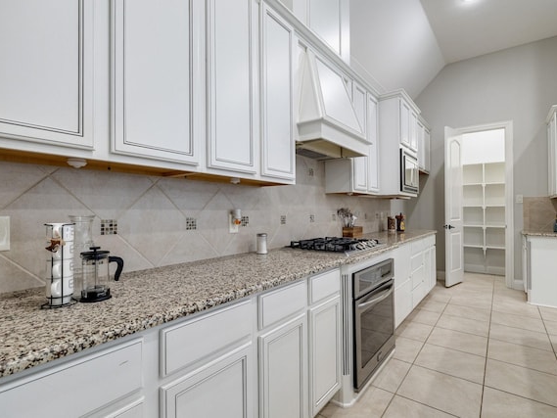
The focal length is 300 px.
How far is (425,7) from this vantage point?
11.3 feet

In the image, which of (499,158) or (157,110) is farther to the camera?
(499,158)

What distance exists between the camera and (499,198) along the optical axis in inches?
197

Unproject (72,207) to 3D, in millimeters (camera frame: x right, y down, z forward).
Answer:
(-832, -8, 1239)

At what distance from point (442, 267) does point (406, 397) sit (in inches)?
143

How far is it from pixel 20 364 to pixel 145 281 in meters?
0.63

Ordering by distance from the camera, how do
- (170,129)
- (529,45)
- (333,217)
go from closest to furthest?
(170,129)
(333,217)
(529,45)

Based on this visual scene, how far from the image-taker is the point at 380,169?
11.2ft

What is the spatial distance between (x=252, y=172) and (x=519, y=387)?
7.32 ft

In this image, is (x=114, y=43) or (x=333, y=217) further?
(x=333, y=217)

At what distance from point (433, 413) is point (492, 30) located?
4.71 m

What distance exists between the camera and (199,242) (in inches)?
67.5

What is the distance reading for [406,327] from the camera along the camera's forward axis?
2904mm

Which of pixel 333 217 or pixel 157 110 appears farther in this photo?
pixel 333 217

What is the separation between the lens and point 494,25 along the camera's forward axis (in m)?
3.87

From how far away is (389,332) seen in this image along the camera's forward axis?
224 cm

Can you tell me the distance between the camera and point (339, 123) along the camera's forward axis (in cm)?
207

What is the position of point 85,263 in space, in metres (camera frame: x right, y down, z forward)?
(-0.64, 0.18, 1.01)

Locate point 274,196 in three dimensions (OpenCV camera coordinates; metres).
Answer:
(-0.03, -0.10, 2.26)

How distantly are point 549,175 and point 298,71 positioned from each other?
402 cm

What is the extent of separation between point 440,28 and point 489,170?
2.60 meters

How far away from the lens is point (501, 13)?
362 cm

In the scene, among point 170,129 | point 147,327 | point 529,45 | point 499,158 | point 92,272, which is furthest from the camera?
point 499,158
